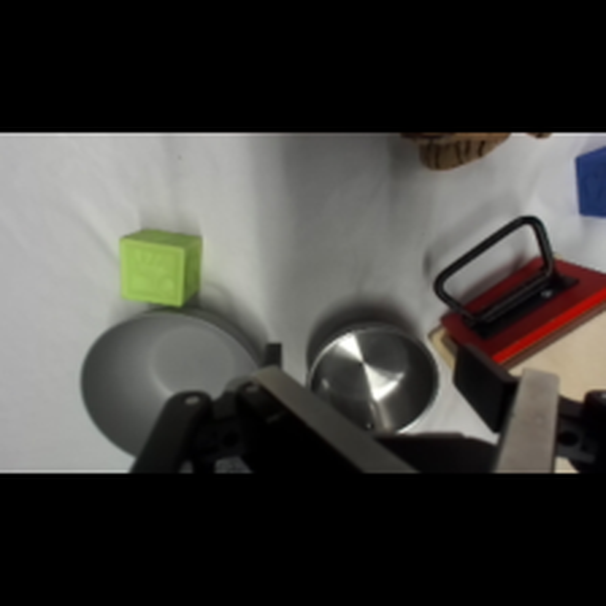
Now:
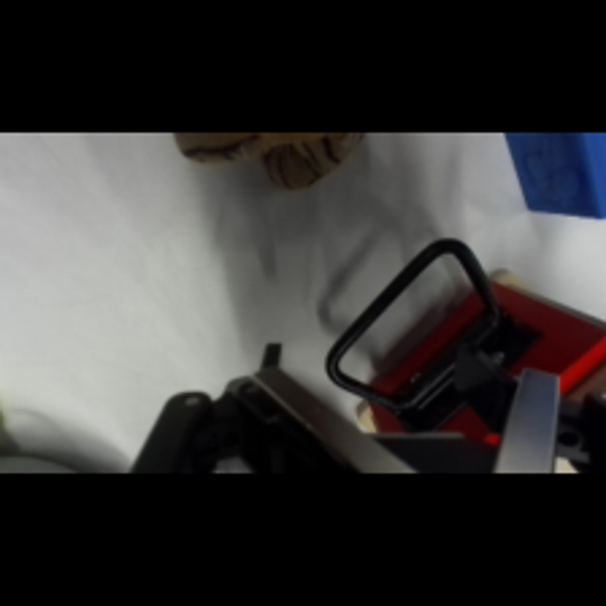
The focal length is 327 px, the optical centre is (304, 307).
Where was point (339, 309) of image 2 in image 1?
[438, 258]
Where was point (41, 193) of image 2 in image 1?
[279, 144]
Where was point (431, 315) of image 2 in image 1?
[498, 274]
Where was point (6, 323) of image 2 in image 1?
[228, 223]
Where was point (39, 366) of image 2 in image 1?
[236, 257]
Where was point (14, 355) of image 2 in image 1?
[224, 246]
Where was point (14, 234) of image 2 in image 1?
[254, 166]
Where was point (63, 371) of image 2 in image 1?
[250, 264]
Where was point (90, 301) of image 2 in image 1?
[283, 219]
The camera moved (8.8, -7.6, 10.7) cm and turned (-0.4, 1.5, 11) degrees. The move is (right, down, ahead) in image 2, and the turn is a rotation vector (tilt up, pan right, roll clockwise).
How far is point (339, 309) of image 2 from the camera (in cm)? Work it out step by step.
In image 1: (438, 258)
Lens distortion: small
Without the rotation = (438, 258) rotated by (0.4, -1.5, -11) degrees = (416, 233)
Parallax in x = 416 − 339 = 77 px
Pixels from centre = 416 − 304 = 112 px
Depth = (focal length × move right − pixels from centre × move ahead) / parallax = (327 × 8.8 − 112 × 10.7) / 77 = (2877.6 − 1198.4) / 77 = 1679.2 / 77 = 21.8 cm
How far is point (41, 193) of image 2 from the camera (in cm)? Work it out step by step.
In image 1: (279, 144)
Lens distortion: small
Without the rotation = (279, 144) rotated by (0.4, -1.5, -11) degrees = (239, 149)
Parallax in x = 239 − 41 = 198 px
Pixels from centre = 239 − 304 = -65 px
Depth = (focal length × move right − pixels from centre × move ahead) / parallax = (327 × 8.8 − (-65) × 10.7) / 198 = (2877.6 − (-695.5)) / 198 = 3573.1 / 198 = 18.0 cm
